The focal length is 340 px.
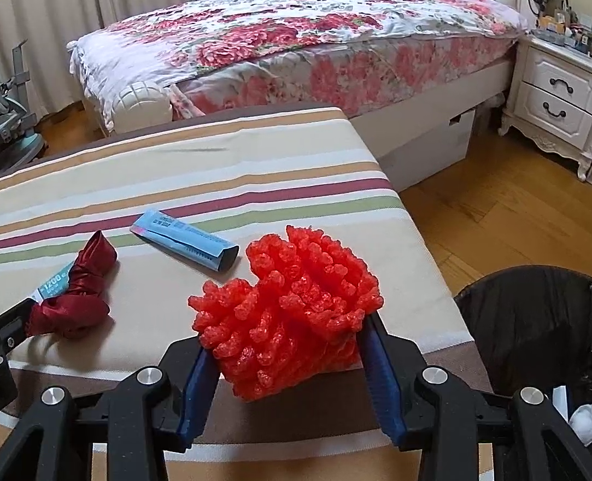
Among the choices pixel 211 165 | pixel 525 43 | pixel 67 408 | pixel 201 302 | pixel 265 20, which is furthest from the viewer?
pixel 525 43

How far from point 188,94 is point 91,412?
50.7cm

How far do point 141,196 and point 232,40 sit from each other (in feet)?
1.51

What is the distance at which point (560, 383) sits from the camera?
23.3 cm

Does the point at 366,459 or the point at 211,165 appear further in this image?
the point at 211,165

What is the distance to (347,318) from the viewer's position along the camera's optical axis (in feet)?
0.31

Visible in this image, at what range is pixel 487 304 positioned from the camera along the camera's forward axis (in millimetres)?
245

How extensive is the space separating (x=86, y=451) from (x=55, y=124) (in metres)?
2.92

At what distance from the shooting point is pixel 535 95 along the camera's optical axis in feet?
3.83

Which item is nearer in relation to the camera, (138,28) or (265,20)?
(265,20)

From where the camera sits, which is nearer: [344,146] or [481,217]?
[344,146]

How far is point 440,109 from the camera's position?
0.99m

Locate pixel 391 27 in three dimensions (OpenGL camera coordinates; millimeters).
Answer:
(237, 525, -689)

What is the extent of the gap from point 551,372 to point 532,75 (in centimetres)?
151.3

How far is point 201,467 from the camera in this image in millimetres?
108

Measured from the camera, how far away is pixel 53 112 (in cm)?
205.9

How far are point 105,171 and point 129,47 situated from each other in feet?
1.83

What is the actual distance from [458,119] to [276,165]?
3.815ft

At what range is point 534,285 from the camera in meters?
0.25

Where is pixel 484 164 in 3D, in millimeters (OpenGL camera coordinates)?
(826, 327, -1284)

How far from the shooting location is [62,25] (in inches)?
65.59

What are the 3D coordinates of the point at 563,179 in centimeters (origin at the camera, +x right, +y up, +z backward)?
(125.4, 27.4, -119.4)

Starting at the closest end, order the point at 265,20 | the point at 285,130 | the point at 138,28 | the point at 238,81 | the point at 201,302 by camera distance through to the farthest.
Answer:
the point at 201,302 < the point at 285,130 < the point at 238,81 < the point at 265,20 < the point at 138,28
